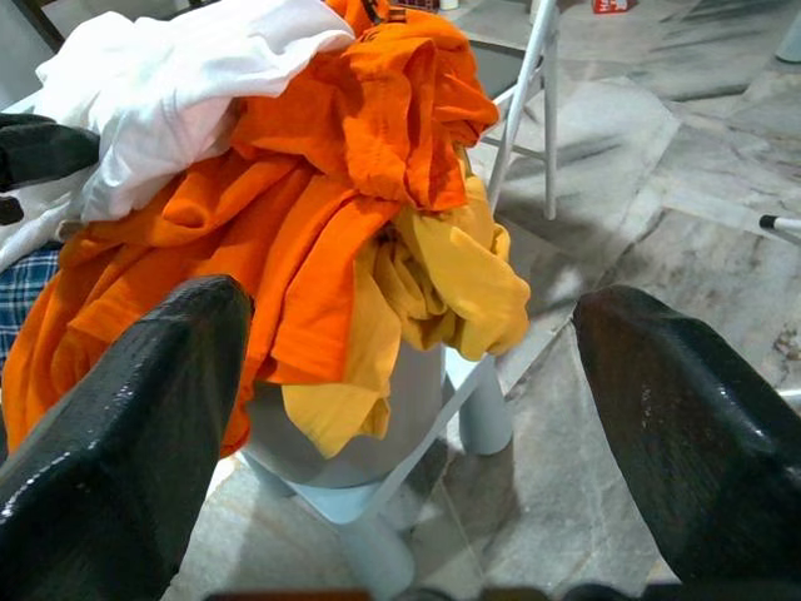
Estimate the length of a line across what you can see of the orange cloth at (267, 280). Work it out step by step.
True size ≈ 13.9 cm
Edges: (184, 177), (343, 374)
Size in the image = √((343 − 184)² + (374 − 177)²) = 253 px
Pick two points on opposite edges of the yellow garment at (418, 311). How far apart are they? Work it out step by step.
True size ≈ 17.8 cm
Edges: (293, 421), (507, 234)
Size in the image = √((507 − 293)² + (421 − 234)²) = 284 px
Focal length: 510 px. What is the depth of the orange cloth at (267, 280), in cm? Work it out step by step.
Distance = focal length × true size ÷ size in the image = 510 × 13.9 ÷ 253 = 28.0 cm
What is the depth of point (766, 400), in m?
0.060
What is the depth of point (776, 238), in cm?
105.1
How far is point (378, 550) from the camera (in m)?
0.634
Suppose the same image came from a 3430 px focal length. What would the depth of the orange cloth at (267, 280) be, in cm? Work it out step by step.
Distance = focal length × true size ÷ size in the image = 3430 × 13.9 ÷ 253 = 188.4 cm
